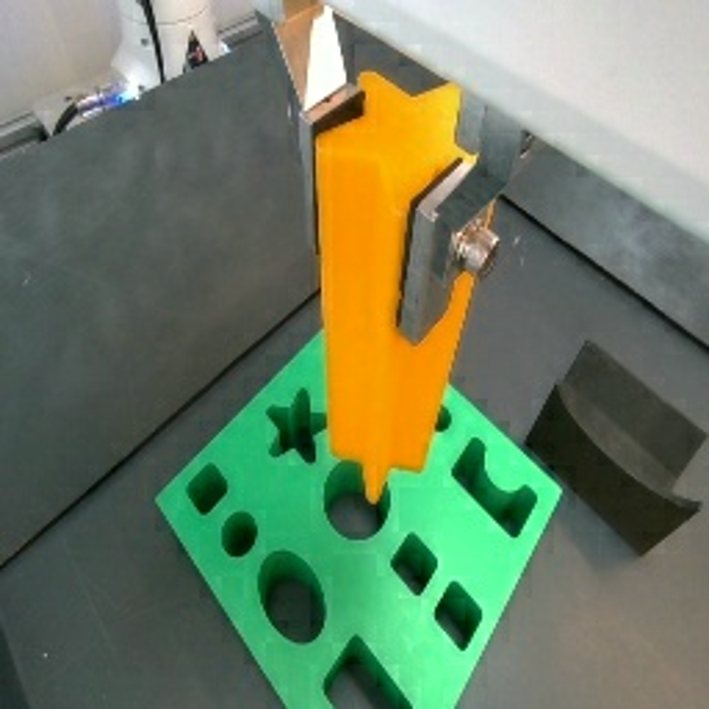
Q1. What depth does the camera see the surface at (178, 486) at (mm)? No need to be exact. Format: JSON
A1. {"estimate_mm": 332}

Q2. The surface at (98, 397) is how far from the camera (mm)? No need to be exact. Format: JSON
A2. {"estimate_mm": 374}

Q3. Depth reading at the surface at (336, 364) (mm)? No need to be exact. Format: JSON
A3. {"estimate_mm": 165}

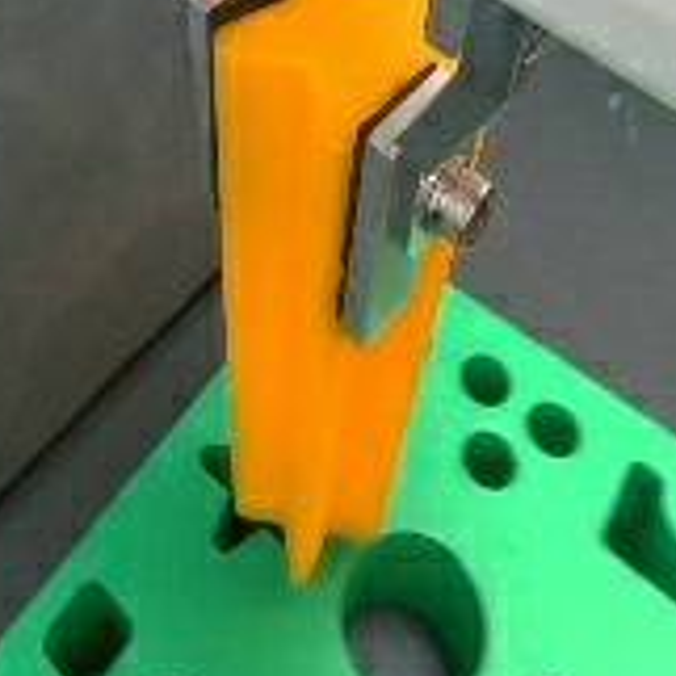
Q4. What depth does the camera see the surface at (170, 623) at (mm)? No need to be exact. Format: JSON
A4. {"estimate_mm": 226}

Q5. The surface at (81, 174) is how far from the camera (mm)? No need to be exact. Format: JSON
A5. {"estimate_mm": 323}

Q6. Depth reading at the surface at (291, 52) (mm)? No need to be exact. Format: JSON
A6. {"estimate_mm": 123}

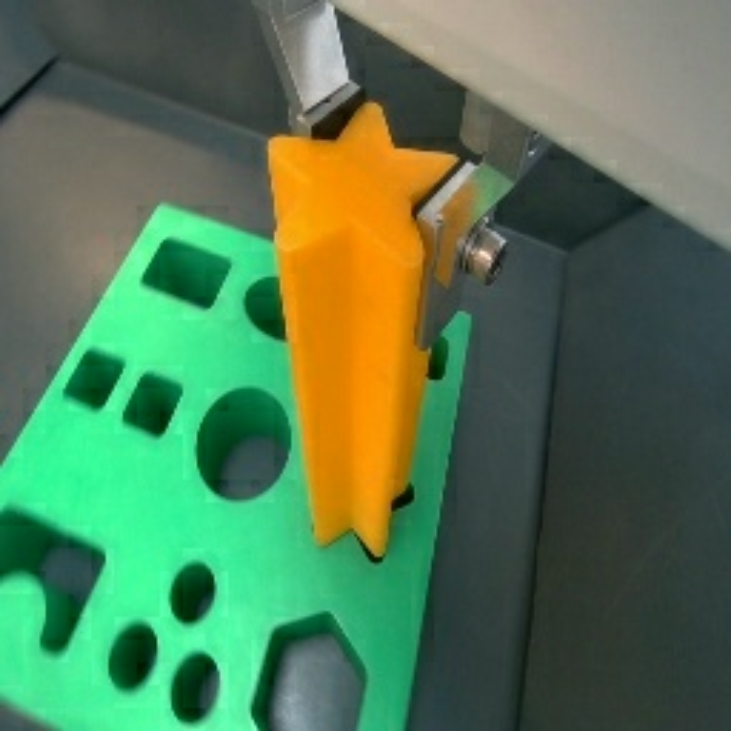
Q7. What depth does the camera see the surface at (484, 543) at (mm)? No need to be exact. Format: JSON
A7. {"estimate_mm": 278}

Q8. The surface at (141, 458) is how far from the camera (mm)? No need to be exact. Format: JSON
A8. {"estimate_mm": 237}

Q9. Depth reading at the surface at (429, 681) (mm)? No need to be exact. Format: JSON
A9. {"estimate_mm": 246}

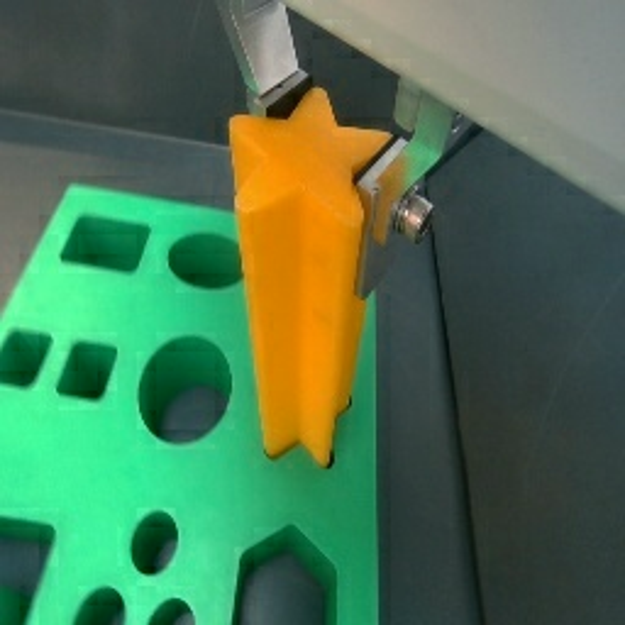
Q10. What depth does the camera see the surface at (18, 125) at (mm)? No need to be exact. Format: JSON
A10. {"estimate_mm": 367}

Q11. The surface at (599, 284) is how far from the camera (mm)? No need to be exact. Format: JSON
A11. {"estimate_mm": 235}

Q12. Depth reading at the surface at (162, 364) (mm)? No need to be exact. Format: JSON
A12. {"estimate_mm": 228}

